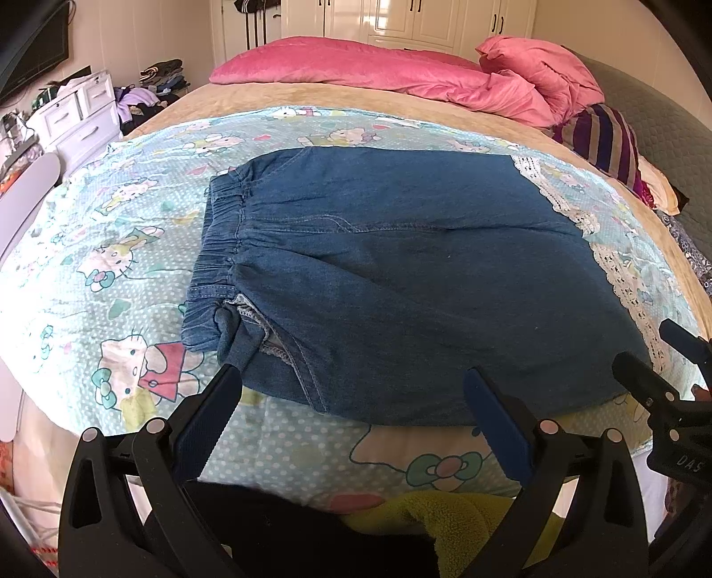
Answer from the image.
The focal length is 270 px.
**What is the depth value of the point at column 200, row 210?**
27.6 cm

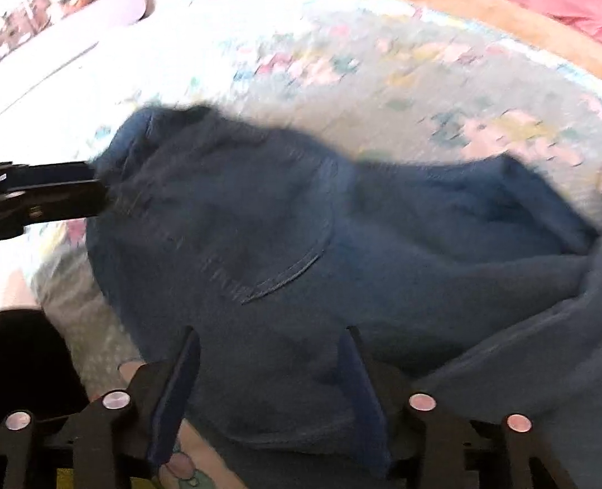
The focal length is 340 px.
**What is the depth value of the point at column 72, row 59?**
99.4 cm

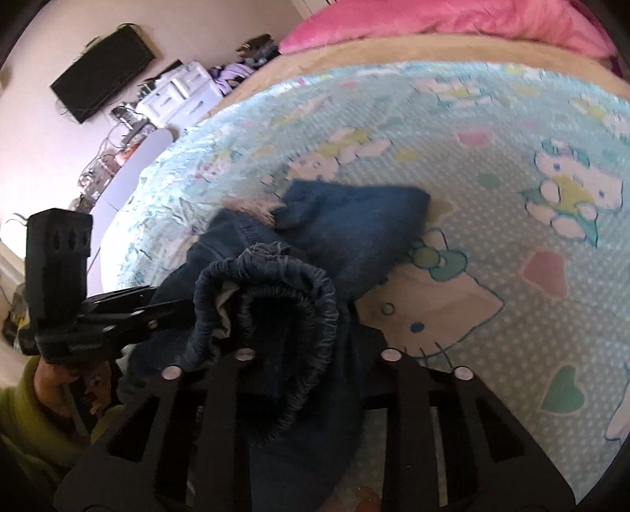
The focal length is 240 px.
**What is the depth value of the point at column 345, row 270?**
12.9 cm

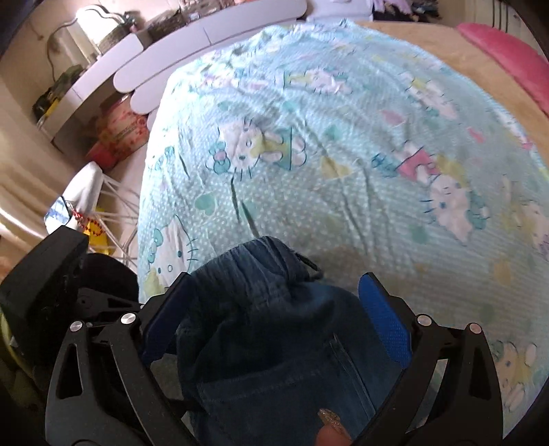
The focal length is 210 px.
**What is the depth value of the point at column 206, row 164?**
22.2 cm

